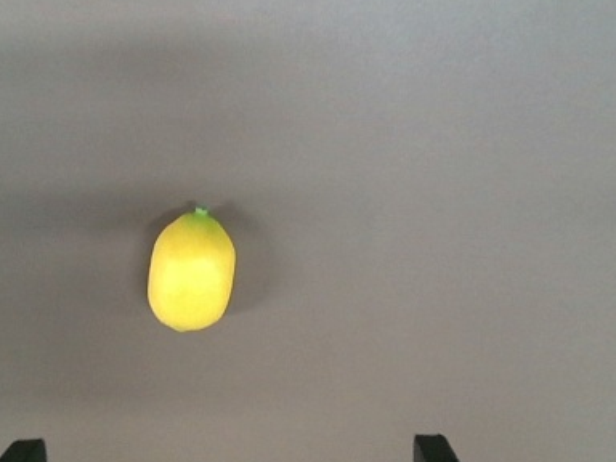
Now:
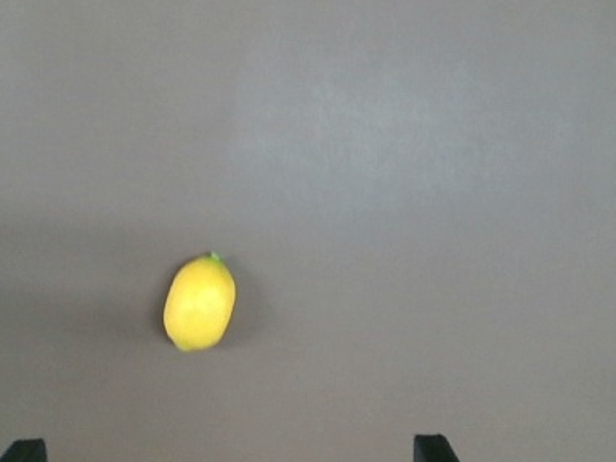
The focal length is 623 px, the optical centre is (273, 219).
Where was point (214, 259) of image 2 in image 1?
[199, 215]
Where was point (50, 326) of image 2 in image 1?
[19, 309]
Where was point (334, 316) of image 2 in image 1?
[368, 261]
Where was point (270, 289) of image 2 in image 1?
[281, 237]
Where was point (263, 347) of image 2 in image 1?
[282, 306]
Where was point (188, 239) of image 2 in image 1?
[166, 187]
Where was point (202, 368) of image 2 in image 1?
[211, 337]
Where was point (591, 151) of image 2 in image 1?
out of view
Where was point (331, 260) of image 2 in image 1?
[357, 191]
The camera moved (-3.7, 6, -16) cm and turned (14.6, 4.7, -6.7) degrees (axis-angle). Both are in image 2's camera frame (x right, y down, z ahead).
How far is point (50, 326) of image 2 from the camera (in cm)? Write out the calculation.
Same point in image 1: (19, 309)
Lens distortion: small
Corrected for the turn = (19, 309) rotated by (-14.6, -4.7, 6.7) degrees = (-83, 450)
Parallax in x = -83 - 50 = -133 px
Pixels from centre = -83 - 273 = -356 px
Depth = (focal length * move right - pixels from centre * move ahead) / parallax = (623 * (-3.7) - (-356) * (-16)) / (-133) = (-2305.1 - 5696) / (-133) = -8001.1 / (-133) = 60.2 cm
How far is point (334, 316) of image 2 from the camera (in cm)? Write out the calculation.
Same point in image 1: (368, 261)
Lens distortion: small
Corrected for the turn = (368, 261) rotated by (-14.6, -4.7, 6.7) degrees = (304, 434)
Parallax in y = 434 - 316 = 118 px
Pixels from centre = 434 - 219 = 215 px
Depth = (focal length * move down - pixels from centre * move ahead) / parallax = (623 * 6 - 215 * (-16)) / 118 = (3738 - (-3440)) / 118 = 7178 / 118 = 60.8 cm
